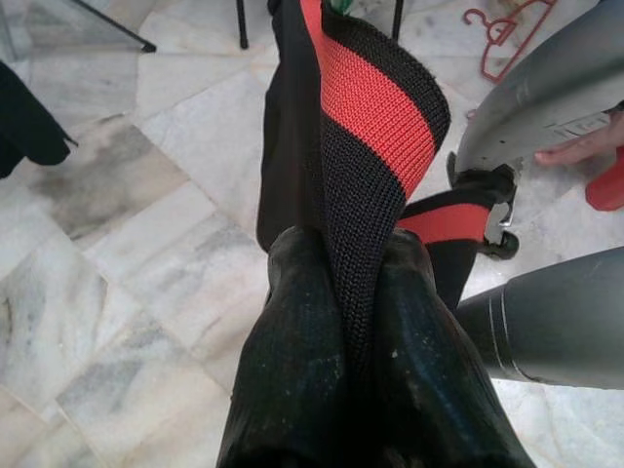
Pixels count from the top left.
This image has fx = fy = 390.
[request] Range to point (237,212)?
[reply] roughly 90.2 centimetres
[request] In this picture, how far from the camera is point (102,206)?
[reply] roughly 92.9 centimetres
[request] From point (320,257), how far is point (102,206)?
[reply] roughly 99.9 centimetres
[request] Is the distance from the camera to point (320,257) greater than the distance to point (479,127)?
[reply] no
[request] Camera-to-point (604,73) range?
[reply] roughly 31.0 centimetres
